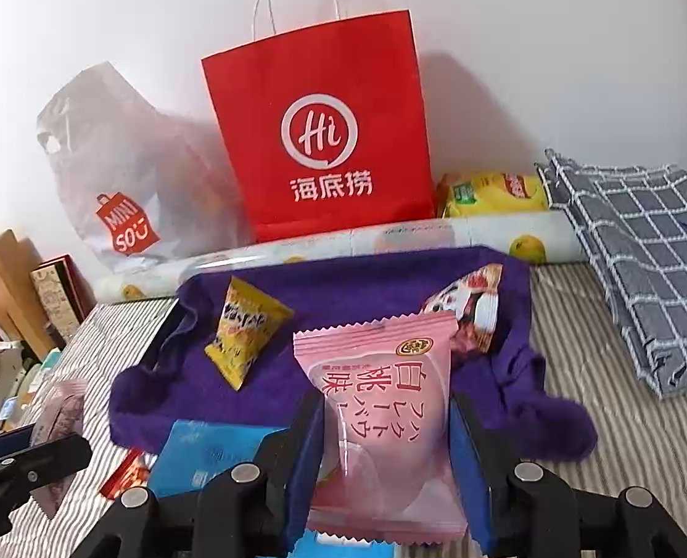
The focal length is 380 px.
camera to the spot at (395, 264) distance pls
Answer:
Seen from the camera, the spot at (395, 264) lies at a depth of 37.6 cm.
Which is more close to camera, the spot at (605, 273) or the spot at (304, 219)?
Answer:
Comparing the spot at (605, 273) and the spot at (304, 219), the smaller distance from the camera belongs to the spot at (605, 273).
Compare the depth of the spot at (79, 399) and the spot at (481, 41); which is closer to the camera?
Answer:
Between the spot at (79, 399) and the spot at (481, 41), the one closer to the camera is the spot at (79, 399).
In three-dimensional space, how far apart are the spot at (395, 264) and the spot at (605, 273)?
Answer:
The vector from the spot at (395, 264) to the spot at (605, 273) has a length of 20.5 cm.
Report the depth value at the spot at (295, 110).
Answer:
The range from the camera to the spot at (295, 110) is 37.2 cm.
How long would a straight line from the spot at (481, 41) to the spot at (295, 110) be?
Answer:
As the crow flies, the spot at (481, 41) to the spot at (295, 110) is 25.8 cm.
How far away from the viewer does the spot at (229, 297) sit?
Answer:
The distance from the camera to the spot at (229, 297) comes out to 32.0 cm.
Report the point-to-point distance between the spot at (79, 399) and the spot at (304, 219).
Answer:
As the crow flies, the spot at (79, 399) to the spot at (304, 219) is 33.7 cm.
